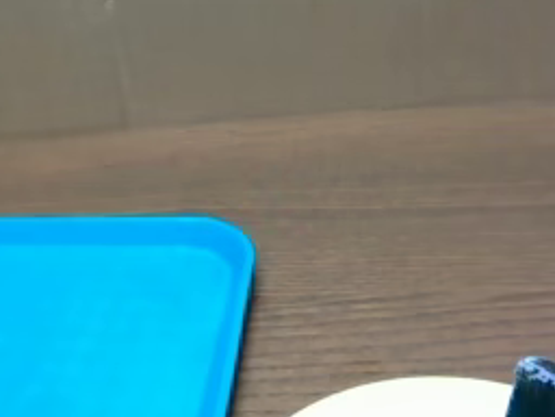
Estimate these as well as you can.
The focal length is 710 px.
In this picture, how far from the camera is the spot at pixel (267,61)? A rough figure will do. ~24 in.
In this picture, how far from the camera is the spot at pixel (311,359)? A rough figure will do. ~14 in.
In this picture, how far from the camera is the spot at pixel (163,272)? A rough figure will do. ~17 in.
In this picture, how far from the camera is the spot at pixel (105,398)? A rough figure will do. ~14 in.
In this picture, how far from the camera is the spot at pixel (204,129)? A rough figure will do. ~24 in.
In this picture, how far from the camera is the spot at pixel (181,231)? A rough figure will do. ~18 in.
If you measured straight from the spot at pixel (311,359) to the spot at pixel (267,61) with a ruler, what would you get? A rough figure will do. ~12 in.
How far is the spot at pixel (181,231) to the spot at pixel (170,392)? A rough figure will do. ~5 in.
